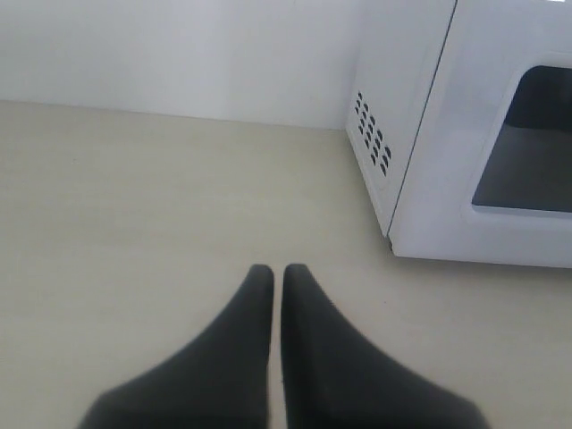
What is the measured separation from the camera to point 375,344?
0.334m

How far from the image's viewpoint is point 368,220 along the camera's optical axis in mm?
473

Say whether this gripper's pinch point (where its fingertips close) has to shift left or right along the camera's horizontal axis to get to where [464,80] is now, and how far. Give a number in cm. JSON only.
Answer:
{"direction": "right", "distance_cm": 12.5}

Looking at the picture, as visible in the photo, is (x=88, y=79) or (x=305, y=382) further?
(x=88, y=79)

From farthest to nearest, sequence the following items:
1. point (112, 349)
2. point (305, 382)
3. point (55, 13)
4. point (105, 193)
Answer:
point (55, 13)
point (105, 193)
point (112, 349)
point (305, 382)

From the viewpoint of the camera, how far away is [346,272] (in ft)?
1.312

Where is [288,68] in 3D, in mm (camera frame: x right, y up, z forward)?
(5, 175, 612)

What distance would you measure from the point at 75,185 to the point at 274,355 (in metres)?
0.474

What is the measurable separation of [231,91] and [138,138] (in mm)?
143

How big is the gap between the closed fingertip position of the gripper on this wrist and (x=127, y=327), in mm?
249

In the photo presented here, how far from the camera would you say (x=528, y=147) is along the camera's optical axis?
0.344 metres

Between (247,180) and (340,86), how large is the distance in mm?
213

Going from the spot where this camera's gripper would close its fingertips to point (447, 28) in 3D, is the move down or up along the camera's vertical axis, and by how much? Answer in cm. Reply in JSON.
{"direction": "up", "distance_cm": 15.1}

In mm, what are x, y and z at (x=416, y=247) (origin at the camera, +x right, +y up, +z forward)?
(117, -46, 390)

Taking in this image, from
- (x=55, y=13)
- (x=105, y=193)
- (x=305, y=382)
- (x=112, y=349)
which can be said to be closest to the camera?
(x=305, y=382)

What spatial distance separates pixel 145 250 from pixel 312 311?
342mm

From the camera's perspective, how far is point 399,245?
38.6cm

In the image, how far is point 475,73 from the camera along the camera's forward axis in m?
0.310

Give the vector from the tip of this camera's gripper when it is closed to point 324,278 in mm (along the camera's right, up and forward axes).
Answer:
(34, -43, 271)

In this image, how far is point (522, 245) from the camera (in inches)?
15.36

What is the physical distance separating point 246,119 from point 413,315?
39.4 centimetres

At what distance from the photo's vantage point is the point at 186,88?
622 millimetres

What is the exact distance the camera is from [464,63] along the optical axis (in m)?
0.307

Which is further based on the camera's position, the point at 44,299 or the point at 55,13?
the point at 55,13

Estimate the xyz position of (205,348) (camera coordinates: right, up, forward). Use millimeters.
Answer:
(-13, -26, 74)

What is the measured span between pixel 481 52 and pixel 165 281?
0.975ft

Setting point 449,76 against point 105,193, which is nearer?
point 449,76
